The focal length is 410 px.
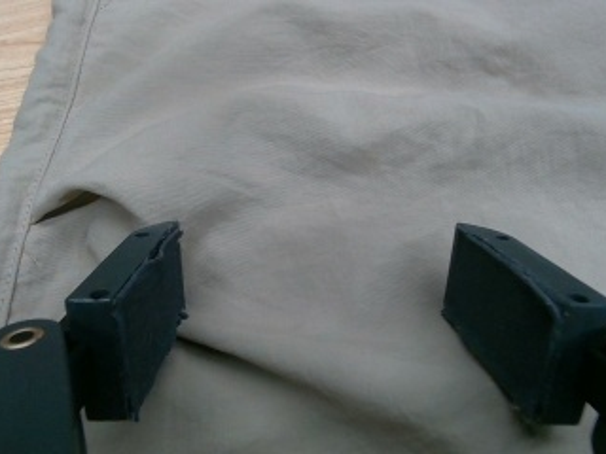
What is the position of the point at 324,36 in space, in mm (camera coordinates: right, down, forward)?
(7, -67, 145)

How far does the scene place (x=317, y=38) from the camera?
0.474 ft

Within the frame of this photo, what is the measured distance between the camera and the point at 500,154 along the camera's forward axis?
0.120 meters

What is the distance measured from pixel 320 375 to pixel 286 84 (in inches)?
3.53

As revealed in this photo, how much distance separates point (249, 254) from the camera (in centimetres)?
9.7

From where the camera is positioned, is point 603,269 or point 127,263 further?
point 603,269

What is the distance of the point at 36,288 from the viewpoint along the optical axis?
0.089 meters

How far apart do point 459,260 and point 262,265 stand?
0.044 m

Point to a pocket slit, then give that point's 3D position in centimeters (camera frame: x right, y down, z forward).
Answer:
(67, 203), at (-6.0, -0.6, 10.0)

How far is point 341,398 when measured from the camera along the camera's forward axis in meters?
0.084

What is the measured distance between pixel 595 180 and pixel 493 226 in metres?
0.038

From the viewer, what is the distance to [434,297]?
98mm

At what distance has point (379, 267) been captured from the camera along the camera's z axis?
0.323 feet

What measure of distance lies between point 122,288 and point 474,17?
15.9 cm

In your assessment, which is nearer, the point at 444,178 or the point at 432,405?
the point at 432,405

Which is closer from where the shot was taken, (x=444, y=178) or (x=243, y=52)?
(x=444, y=178)

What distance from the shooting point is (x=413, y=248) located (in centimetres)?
10.1

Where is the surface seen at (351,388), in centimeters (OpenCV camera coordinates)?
(1.0, 3.3, 8.4)
